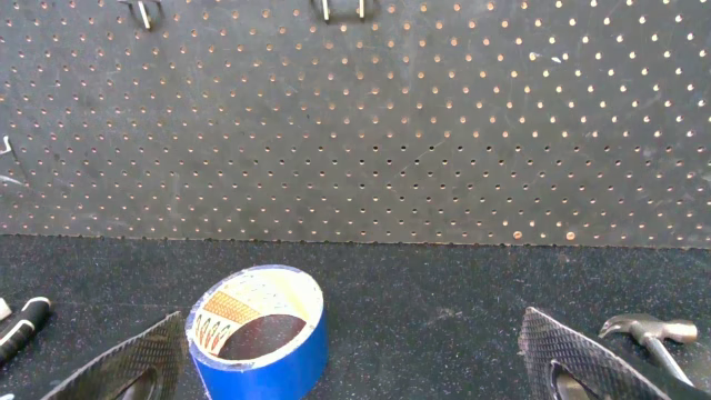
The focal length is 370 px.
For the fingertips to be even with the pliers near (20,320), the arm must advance 14 cm.
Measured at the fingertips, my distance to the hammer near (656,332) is 28 cm.
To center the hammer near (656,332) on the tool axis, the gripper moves 22 cm right and 13 cm down.
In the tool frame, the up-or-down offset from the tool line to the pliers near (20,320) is 15 cm down.
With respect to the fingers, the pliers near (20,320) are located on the left.
